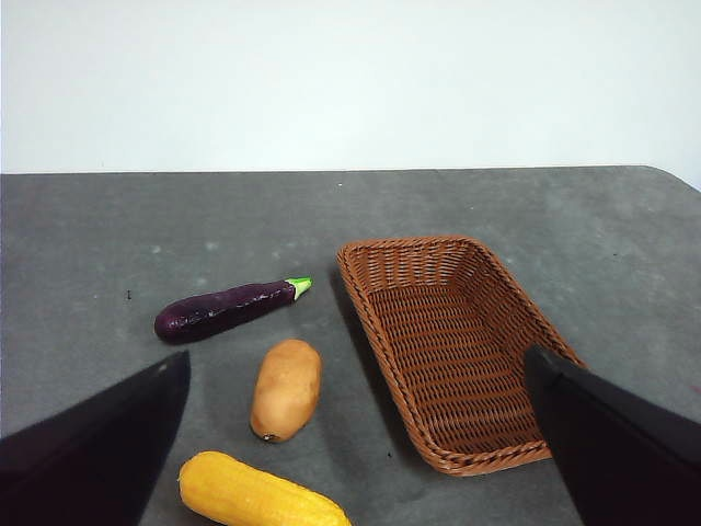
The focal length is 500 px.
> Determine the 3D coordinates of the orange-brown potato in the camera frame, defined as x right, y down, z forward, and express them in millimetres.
[-58, 104, 413]
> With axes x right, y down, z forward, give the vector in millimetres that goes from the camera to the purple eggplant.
[-137, 44, 510]
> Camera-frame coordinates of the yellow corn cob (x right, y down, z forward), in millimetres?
[-71, 164, 352]
